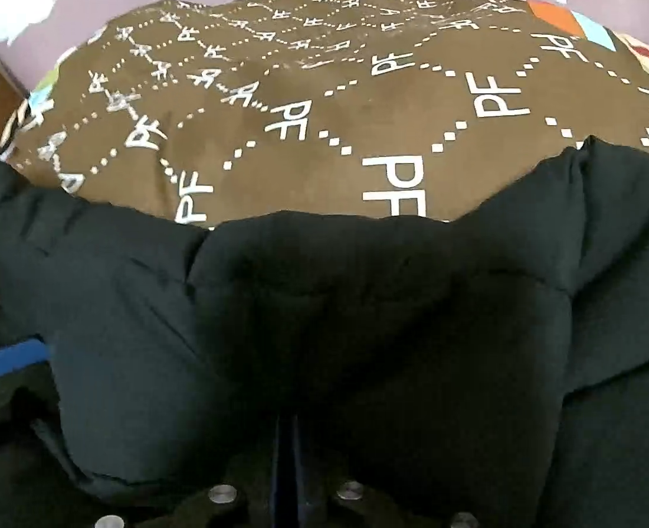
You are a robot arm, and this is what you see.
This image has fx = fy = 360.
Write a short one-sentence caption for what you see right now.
A dark padded garment rests against a brown cloth with a white letter pattern.
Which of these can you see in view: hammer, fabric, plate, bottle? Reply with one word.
Fabric
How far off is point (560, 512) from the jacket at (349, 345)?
Around 8.5 cm
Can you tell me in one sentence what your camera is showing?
A black, puffy piece of clothing lies in front of a brown fabric printed with white letters and dotted lines.
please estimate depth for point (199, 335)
Around 10.2 cm
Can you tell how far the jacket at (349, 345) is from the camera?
Around 10.2 cm
